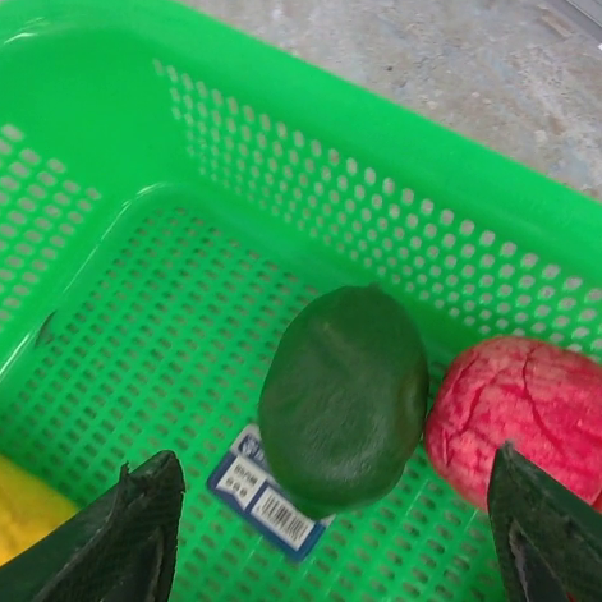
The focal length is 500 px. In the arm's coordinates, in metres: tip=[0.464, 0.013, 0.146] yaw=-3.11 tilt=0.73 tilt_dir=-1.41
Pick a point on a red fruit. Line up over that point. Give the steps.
Red fruit: pixel (527, 391)
Going straight down, the gripper lands at: (361, 459)
Error right in the picture: about 0.055 m
Error up in the picture: about 0.020 m
Picture right, in the arm's axes = (cos(yaw), sin(yaw)) = (cos(-3.11), sin(-3.11)) = (-1.000, -0.032)
Picture up, in the arm's axes = (-sin(yaw), cos(yaw)) = (0.032, -1.000)
Move = error right * picture right + error up * picture up = 0.055 * (-1.000, -0.032) + 0.020 * (0.032, -1.000) = (-0.054, -0.022) m
Target = tip + move = (0.464, 0.013) + (-0.054, -0.022) = (0.410, -0.009) m
Length of the move = sqrt((-0.054)^2 + (-0.022)^2) = 0.058 m
Already lined up (within 0.02 m)? 0.058 >= 0.02, so no
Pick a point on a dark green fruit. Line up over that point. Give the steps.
Dark green fruit: pixel (341, 407)
Going straight down, the gripper lands at: (361, 459)
Error right in the picture: about -0.006 m
Error up in the picture: about 0.017 m
Picture right, in the arm's axes = (cos(yaw), sin(yaw)) = (cos(-3.11), sin(-3.11)) = (-1.000, -0.032)
Picture up, in the arm's axes = (-sin(yaw), cos(yaw)) = (0.032, -1.000)
Move = error right * picture right + error up * picture up = -0.006 * (-1.000, -0.032) + 0.017 * (0.032, -1.000) = (0.007, -0.017) m
Target = tip + move = (0.464, 0.013) + (0.007, -0.017) = (0.471, -0.004) m
Length of the move = sqrt(0.007^2 + (-0.017)^2) = 0.018 m
Already lined up (within 0.02 m)? 0.018 < 0.02, so yes
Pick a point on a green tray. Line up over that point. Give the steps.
Green tray: pixel (143, 185)
Going straight down, the gripper lands at: (361, 459)
Error right in the picture: about -0.114 m
Error up in the picture: about 0.133 m
Picture right, in the arm's axes = (cos(yaw), sin(yaw)) = (cos(-3.11), sin(-3.11)) = (-1.000, -0.032)
Picture up, in the arm's axes = (-sin(yaw), cos(yaw)) = (0.032, -1.000)
Move = error right * picture right + error up * picture up = -0.114 * (-1.000, -0.032) + 0.133 * (0.032, -1.000) = (0.118, -0.129) m
Target = tip + move = (0.464, 0.013) + (0.118, -0.129) = (0.582, -0.116) m
Length of the move = sqrt(0.118^2 + (-0.129)^2) = 0.175 m
Already lined up (within 0.02 m)? 0.175 >= 0.02, so no
